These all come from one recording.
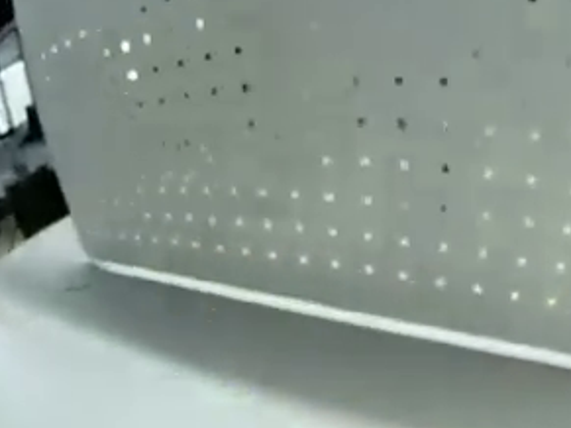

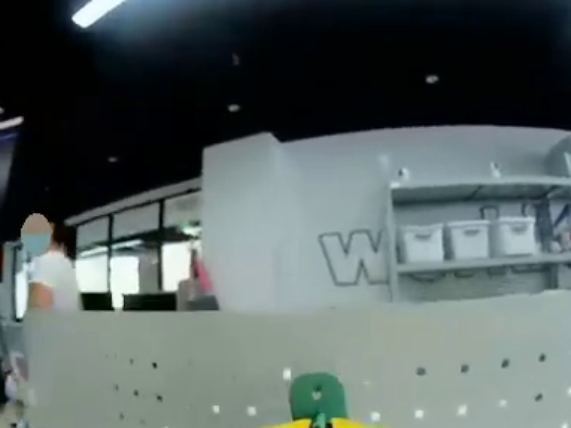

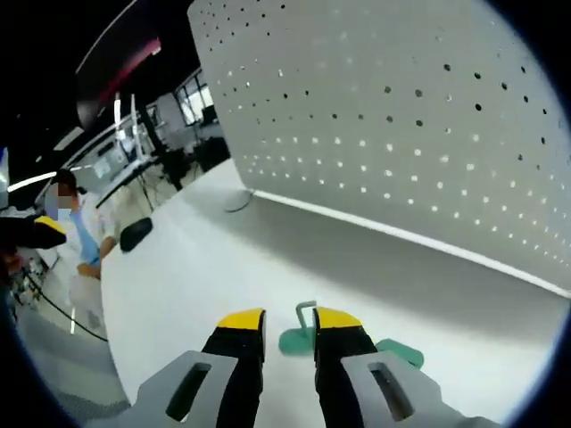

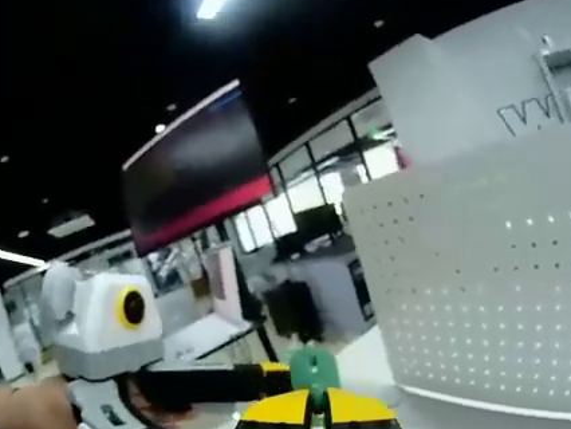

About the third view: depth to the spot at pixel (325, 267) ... 18.5 cm
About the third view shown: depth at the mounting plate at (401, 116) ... 11.4 cm
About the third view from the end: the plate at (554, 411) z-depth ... 10.9 cm
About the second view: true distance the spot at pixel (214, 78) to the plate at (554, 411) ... 268.7 cm
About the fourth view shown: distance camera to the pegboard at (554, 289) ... 19.3 cm
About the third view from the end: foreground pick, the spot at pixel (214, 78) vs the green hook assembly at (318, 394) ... the green hook assembly at (318, 394)
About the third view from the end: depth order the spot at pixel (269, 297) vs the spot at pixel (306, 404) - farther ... the spot at pixel (269, 297)
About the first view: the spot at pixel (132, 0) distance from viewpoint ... 27.7 cm
